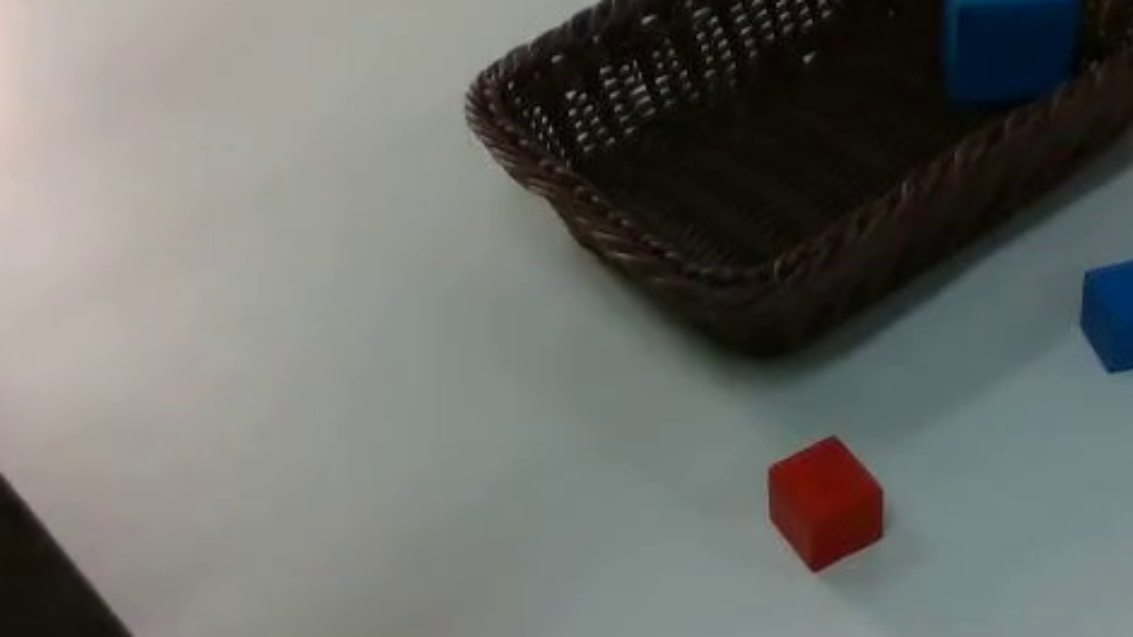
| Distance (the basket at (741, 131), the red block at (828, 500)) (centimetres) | 23.8 |
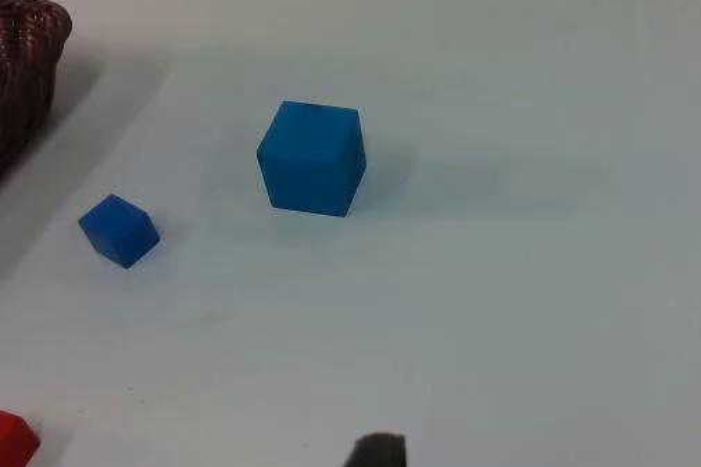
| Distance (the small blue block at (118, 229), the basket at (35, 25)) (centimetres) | 15.6 |
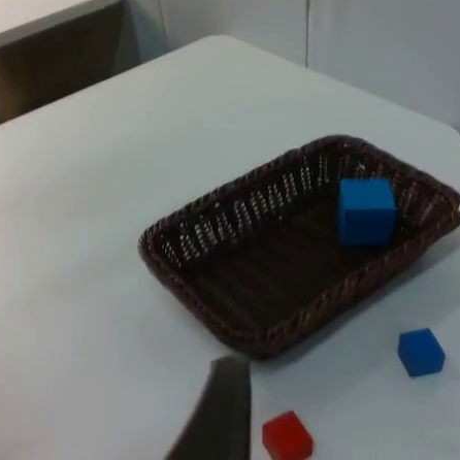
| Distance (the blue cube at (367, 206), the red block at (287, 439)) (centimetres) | 24.9 |
